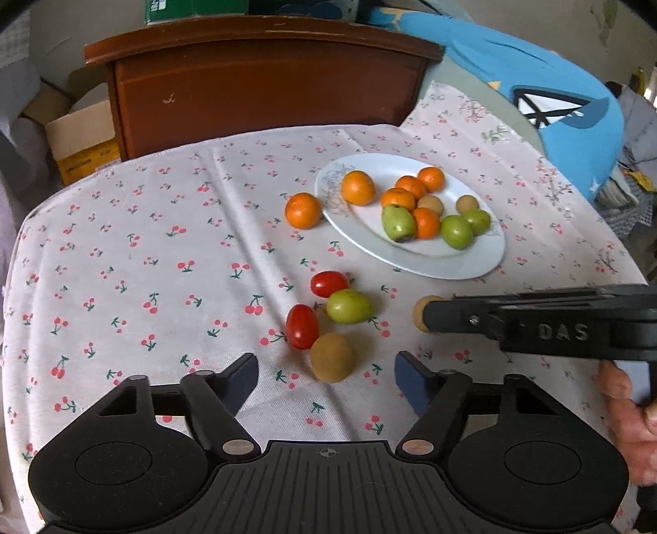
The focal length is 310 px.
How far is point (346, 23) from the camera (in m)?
0.273
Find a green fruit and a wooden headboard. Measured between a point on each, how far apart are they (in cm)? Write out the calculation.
Green fruit: at (348, 307), depth ~ 19.2 cm
Wooden headboard: at (183, 82), depth ~ 26.4 cm
Gap in the image plane ~ 30.1 cm
Depth gap = 26.4 - 19.2 = 7.2 cm
Total distance = sqrt(gap in the image plane**2 + depth gap**2) = sqrt(30.1**2 + 7.2**2) = 30.9 cm
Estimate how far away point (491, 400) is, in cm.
7.9
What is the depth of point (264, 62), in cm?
28.9
